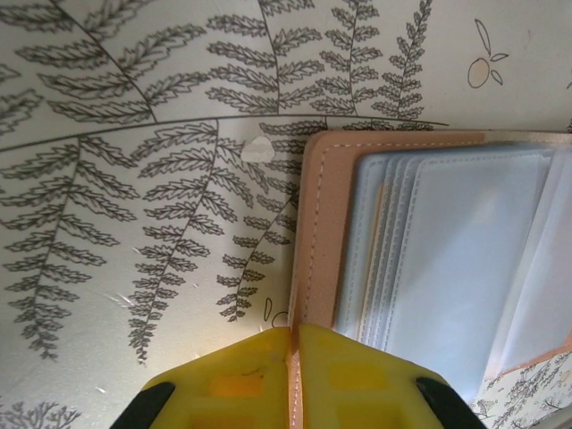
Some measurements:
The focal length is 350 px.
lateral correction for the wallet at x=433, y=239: right by 38 mm
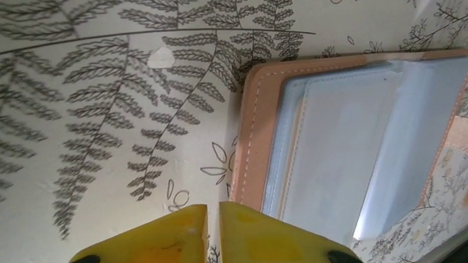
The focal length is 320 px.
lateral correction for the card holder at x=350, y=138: right by 54 mm
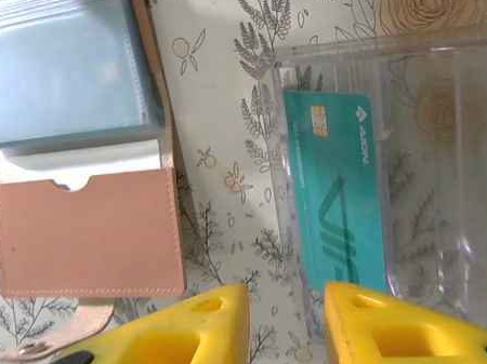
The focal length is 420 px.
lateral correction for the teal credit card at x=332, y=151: right by 17 mm
